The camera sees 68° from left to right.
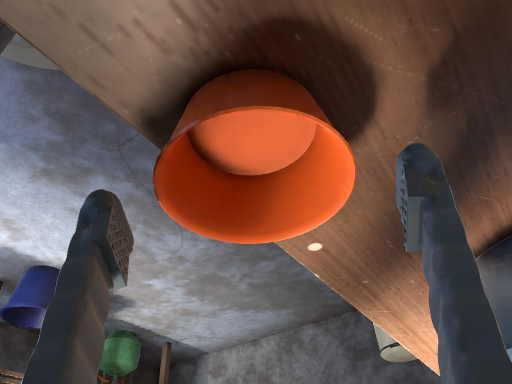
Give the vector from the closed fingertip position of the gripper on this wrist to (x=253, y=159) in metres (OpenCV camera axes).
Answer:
(-0.002, -0.021, 0.039)

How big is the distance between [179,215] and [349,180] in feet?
0.277

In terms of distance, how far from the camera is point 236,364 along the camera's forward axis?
2.689m

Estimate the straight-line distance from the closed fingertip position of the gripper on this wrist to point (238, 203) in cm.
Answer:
4.0

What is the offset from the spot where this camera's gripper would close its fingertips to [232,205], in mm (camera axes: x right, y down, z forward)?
(-14, 6, 36)

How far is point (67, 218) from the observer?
1.539 metres

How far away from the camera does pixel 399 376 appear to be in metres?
2.061

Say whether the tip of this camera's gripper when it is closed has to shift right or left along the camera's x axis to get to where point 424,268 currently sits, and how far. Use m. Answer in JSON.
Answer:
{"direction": "right", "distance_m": 0.055}

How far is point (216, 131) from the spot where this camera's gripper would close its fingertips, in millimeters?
46

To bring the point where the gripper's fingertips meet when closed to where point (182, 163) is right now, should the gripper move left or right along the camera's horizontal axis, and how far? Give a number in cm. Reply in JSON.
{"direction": "left", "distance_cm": 3.9}

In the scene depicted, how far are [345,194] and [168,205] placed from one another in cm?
8.5

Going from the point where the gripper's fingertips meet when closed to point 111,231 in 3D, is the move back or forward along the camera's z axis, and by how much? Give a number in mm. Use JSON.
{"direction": "back", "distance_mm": 26}

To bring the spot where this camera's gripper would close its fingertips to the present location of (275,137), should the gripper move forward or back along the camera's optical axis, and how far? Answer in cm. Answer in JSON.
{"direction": "forward", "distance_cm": 2.7}

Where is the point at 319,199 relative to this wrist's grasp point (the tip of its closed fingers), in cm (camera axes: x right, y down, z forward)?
(3.2, 0.2, 2.0)

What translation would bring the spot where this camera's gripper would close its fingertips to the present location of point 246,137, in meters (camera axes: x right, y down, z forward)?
(-0.006, -0.032, 0.026)

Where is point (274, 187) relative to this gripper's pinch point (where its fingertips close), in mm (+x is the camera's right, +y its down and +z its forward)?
(10, -5, 42)

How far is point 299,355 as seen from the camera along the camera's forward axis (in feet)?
8.050

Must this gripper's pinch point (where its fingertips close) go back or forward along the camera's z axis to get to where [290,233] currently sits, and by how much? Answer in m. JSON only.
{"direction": "forward", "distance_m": 0.027}

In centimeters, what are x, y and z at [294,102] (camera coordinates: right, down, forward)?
(1.5, -3.6, 15.0)

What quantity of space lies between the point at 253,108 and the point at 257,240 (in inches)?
3.51
